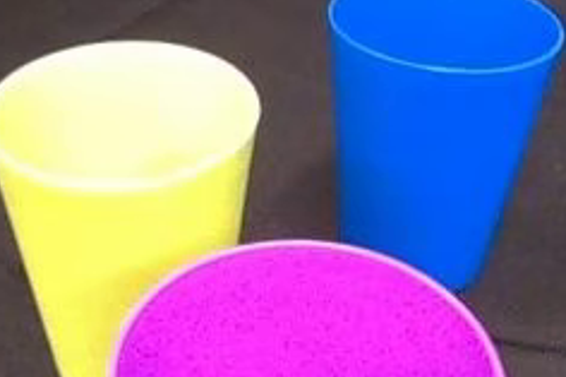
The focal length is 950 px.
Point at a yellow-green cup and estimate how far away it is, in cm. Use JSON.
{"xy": [121, 145], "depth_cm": 25.1}
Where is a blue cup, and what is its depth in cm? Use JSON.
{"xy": [461, 97], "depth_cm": 23.7}
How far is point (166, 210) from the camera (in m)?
0.20
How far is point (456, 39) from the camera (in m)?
0.29
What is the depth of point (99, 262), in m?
0.21
